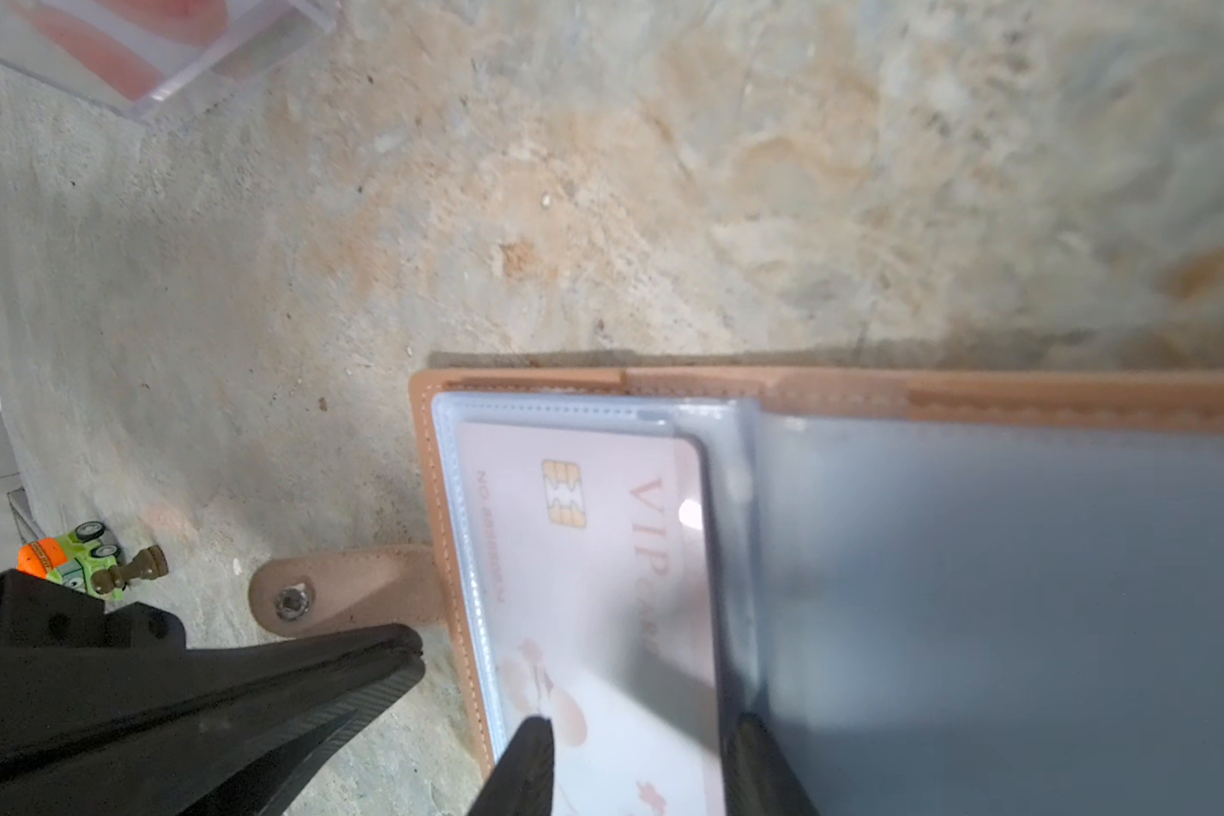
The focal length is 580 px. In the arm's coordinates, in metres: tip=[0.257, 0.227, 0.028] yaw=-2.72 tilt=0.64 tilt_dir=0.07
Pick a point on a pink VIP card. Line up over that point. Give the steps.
Pink VIP card: pixel (582, 542)
Spot straight below the gripper: (670, 704)
Gap right in the picture ≈ -0.020 m
Gap up in the picture ≈ 0.023 m
Picture right, in the arm's axes = (cos(yaw), sin(yaw)) = (cos(-2.72), sin(-2.72)) = (-0.912, -0.409)
Picture up, in the arm's axes = (-sin(yaw), cos(yaw)) = (0.409, -0.912)
Move = gap right * picture right + gap up * picture up = -0.020 * (-0.912, -0.409) + 0.023 * (0.409, -0.912) = (0.028, -0.013) m
New position = tip + move = (0.257, 0.227) + (0.028, -0.013) = (0.285, 0.214) m
Length of the move = sqrt(0.028^2 + (-0.013)^2) = 0.031 m
Lined up to begin with (within 0.02 m)? 0.031 >= 0.02, so no
